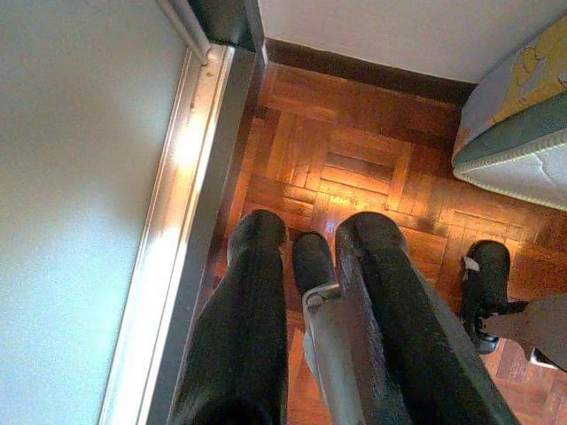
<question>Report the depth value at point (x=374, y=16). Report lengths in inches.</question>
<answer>18.3 inches</answer>
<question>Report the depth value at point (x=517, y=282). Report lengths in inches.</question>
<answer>25.5 inches</answer>
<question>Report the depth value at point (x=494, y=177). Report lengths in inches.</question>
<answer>20.6 inches</answer>
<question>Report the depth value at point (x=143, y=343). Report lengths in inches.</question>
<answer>21.6 inches</answer>
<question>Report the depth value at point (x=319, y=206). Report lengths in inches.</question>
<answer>25.7 inches</answer>
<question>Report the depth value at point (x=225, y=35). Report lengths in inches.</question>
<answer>21.1 inches</answer>
